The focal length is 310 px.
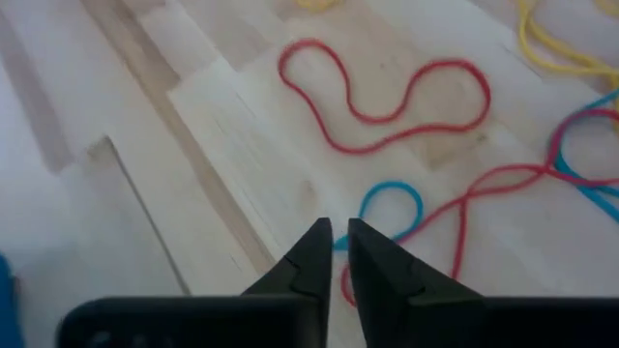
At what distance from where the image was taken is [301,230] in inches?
6.16

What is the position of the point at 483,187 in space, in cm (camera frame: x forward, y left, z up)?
(14.8, -8.1, -0.5)

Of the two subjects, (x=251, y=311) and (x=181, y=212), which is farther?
(x=181, y=212)

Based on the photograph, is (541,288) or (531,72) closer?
(541,288)

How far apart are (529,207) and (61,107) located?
284 millimetres

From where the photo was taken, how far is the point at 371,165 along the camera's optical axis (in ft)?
0.528

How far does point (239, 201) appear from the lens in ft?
0.547

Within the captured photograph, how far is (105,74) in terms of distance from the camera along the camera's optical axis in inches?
8.35

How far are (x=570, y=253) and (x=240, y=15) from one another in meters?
0.226

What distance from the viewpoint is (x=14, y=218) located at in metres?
0.187

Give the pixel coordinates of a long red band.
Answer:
(376, 120)

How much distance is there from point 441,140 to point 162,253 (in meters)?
0.156

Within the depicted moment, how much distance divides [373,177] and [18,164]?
22.5 cm

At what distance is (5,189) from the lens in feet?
0.641

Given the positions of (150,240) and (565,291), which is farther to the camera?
(150,240)

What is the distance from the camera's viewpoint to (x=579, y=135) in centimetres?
14.8

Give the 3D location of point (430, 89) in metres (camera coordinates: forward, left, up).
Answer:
(0.169, -0.064, 0.047)

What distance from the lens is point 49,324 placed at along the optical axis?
162 millimetres
